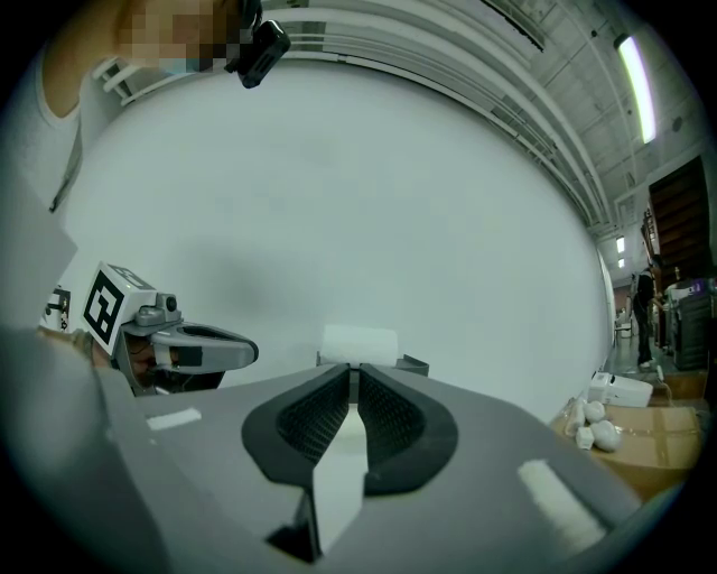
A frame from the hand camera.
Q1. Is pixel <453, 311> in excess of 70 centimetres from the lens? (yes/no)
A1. no

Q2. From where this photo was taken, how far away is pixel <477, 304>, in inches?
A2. Depth: 13.6 inches.

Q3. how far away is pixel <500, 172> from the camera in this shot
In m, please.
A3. 0.488 metres.

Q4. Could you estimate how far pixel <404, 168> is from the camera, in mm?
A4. Maybe 379 millimetres.

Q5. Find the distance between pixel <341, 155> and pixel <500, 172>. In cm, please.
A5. approx 64.4 centimetres

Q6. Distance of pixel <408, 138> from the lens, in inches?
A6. The camera is 16.3 inches from pixel <408, 138>.

